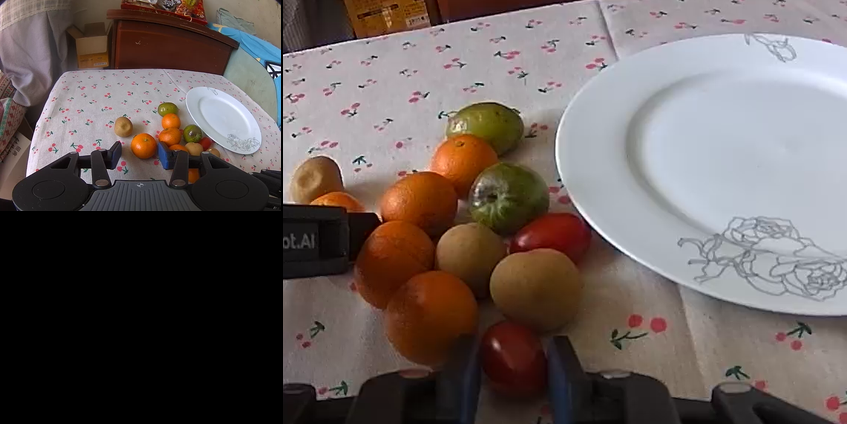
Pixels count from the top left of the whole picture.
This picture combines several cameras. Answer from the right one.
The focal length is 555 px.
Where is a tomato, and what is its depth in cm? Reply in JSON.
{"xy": [514, 357], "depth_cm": 16.0}
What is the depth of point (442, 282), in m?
0.176
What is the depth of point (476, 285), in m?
0.190
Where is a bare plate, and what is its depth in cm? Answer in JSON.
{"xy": [779, 173], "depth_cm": 21.4}
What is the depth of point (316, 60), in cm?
41.9
